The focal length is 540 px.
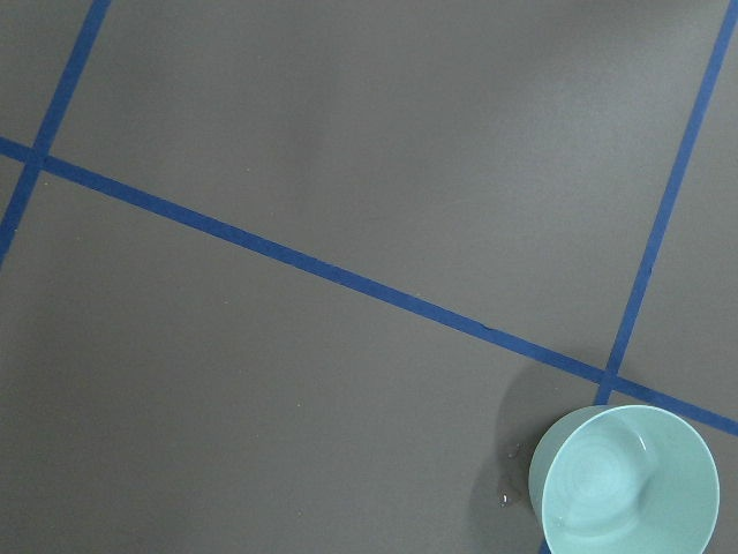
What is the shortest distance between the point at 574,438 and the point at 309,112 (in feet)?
0.919

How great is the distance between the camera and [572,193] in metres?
0.369

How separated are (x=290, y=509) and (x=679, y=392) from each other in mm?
282

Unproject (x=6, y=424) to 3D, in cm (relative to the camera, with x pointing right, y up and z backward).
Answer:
(-22.2, -8.9, -32.6)

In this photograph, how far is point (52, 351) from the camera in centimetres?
32.9

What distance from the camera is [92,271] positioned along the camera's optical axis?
13.05 inches

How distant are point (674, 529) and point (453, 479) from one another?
0.146m

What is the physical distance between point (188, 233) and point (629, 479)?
338 millimetres

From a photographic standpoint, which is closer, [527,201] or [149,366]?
[149,366]

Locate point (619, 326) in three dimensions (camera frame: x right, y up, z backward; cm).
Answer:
(17.5, -3.3, -37.4)

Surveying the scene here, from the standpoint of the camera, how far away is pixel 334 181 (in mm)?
349

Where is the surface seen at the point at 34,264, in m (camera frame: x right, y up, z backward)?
(-0.205, 0.009, -0.327)

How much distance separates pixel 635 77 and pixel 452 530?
1.105 ft

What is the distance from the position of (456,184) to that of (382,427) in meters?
0.170

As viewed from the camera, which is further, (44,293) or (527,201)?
(527,201)

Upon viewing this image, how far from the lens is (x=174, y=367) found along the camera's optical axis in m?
0.338

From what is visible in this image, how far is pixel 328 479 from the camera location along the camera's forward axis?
351 millimetres

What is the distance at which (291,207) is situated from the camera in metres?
0.346

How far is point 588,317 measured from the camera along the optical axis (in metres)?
0.371

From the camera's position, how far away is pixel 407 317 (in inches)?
14.02
